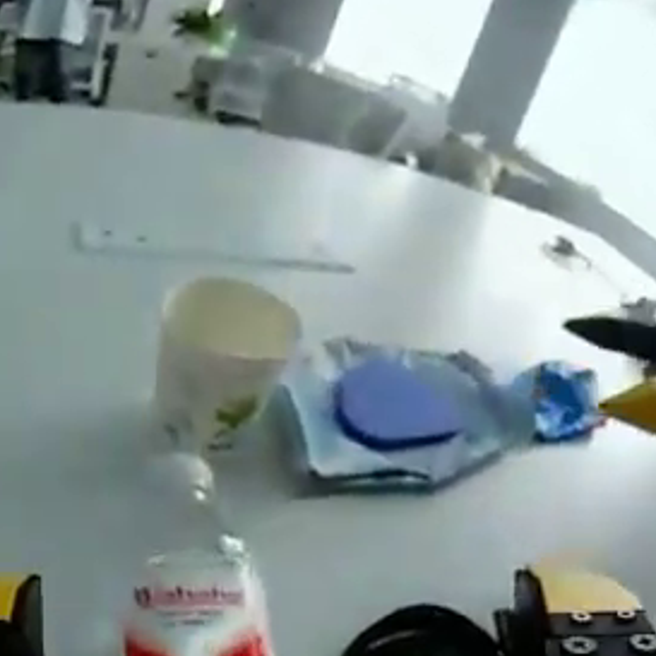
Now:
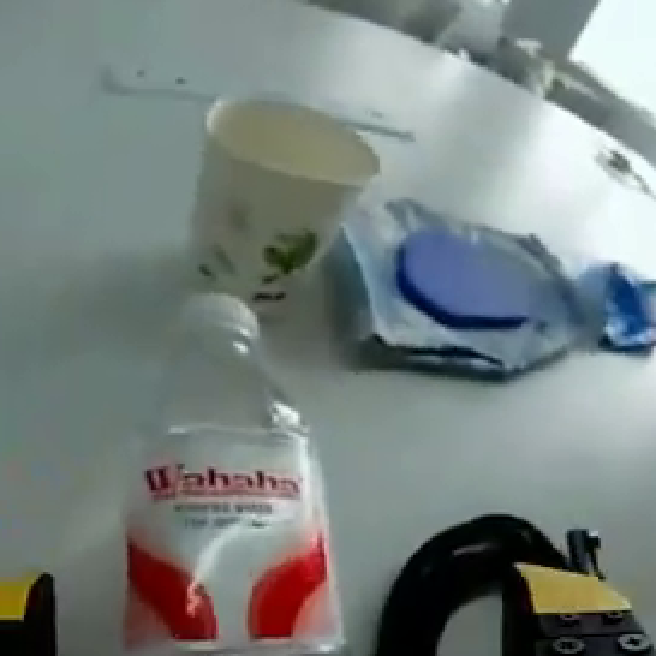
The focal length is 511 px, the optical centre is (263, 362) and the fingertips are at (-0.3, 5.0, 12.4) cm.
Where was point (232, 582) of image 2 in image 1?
out of view
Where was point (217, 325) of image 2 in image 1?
[178, 480]
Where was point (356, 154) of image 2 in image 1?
[285, 326]
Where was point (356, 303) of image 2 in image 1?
[295, 445]
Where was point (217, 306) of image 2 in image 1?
[177, 465]
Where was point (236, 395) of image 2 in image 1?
[193, 530]
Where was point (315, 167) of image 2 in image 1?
[250, 345]
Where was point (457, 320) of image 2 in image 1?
[389, 444]
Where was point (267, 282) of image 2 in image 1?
[218, 436]
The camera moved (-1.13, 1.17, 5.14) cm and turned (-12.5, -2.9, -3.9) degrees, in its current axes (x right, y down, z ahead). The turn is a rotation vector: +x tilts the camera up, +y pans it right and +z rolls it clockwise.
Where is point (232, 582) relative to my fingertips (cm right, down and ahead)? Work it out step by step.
In image 1: out of view, so can't triangulate
Depth by eye ≈ 9.9 cm
Right of the camera ≈ -0.6 cm
Down from the camera ≈ 4.5 cm
From the fingertips = (right, down, depth) - fingertips = (-0.6, 4.5, 9.9) - (-0.3, 5.0, 12.4) = (-0.3, -0.5, -2.5) cm
Between the fingers? maybe
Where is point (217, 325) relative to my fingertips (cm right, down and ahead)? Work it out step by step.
In image 1: (178, 480)
Lens distortion: too large to triangulate
Depth by eye ≈ 16.2 cm
Right of the camera = (x - centre x) × depth / focal length = (217 - 263) × 16.2 / 511 = -1.5 cm
Down from the camera = (y - centre y) × depth / focal length = (325 - 362) × 16.2 / 511 = -1.2 cm
From the fingertips = (right, down, depth) - fingertips = (-1.5, -1.2, 16.2) - (-0.3, 5.0, 12.4) = (-1.2, -6.2, 3.8) cm
Between the fingers? no
